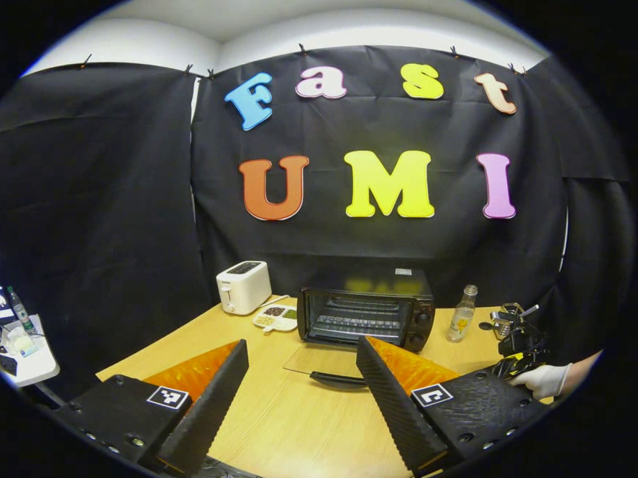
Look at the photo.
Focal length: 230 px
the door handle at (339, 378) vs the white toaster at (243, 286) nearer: The door handle
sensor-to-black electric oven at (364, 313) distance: 629 mm
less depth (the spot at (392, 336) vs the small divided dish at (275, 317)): The spot at (392, 336)
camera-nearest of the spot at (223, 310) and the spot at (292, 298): The spot at (223, 310)
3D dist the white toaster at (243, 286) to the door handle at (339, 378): 433 mm
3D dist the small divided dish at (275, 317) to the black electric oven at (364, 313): 270 mm
